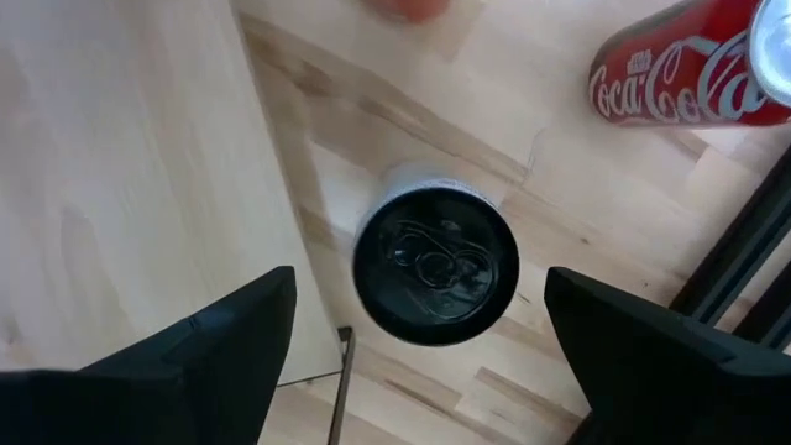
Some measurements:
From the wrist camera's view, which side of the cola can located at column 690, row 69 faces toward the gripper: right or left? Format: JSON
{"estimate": "left"}
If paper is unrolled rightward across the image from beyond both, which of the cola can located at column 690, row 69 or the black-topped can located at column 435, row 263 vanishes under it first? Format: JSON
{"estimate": "the black-topped can"}
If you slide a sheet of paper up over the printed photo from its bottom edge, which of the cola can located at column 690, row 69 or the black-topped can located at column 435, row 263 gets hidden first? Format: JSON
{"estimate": "the black-topped can"}
